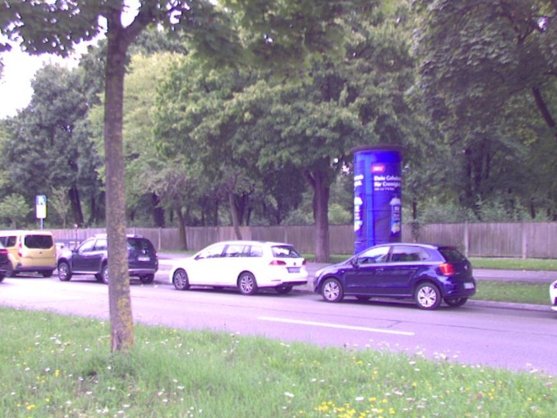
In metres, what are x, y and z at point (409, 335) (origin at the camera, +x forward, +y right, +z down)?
(9.97, 1.99, 1.86)

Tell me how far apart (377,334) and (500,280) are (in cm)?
1153

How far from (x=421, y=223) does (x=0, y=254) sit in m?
25.3

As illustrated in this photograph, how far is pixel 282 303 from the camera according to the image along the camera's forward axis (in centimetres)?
1590

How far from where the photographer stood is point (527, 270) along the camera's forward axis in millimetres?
23236

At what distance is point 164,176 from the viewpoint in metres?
37.7

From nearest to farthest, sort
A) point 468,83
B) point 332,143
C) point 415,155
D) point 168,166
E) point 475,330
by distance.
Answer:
point 475,330
point 468,83
point 332,143
point 415,155
point 168,166

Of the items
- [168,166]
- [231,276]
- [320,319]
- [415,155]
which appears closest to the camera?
[320,319]

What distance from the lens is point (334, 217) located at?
42212 millimetres

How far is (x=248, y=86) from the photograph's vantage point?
24655 mm

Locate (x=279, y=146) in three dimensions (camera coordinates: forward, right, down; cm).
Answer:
(2330, 5, -214)

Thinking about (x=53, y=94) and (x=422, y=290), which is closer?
(x=422, y=290)

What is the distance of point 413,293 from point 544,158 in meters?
35.7

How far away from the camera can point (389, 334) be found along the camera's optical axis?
10.0m

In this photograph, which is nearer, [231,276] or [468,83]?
[468,83]

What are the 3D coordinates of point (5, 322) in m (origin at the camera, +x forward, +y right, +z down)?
(9.66, -4.04, 1.63)

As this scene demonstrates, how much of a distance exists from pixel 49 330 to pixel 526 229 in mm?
29625

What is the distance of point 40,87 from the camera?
6313cm

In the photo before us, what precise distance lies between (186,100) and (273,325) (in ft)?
55.6

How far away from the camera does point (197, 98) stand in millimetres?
25014

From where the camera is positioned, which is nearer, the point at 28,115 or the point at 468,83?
the point at 468,83

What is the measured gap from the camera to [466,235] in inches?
1410

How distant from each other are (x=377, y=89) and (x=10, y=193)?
56687 millimetres
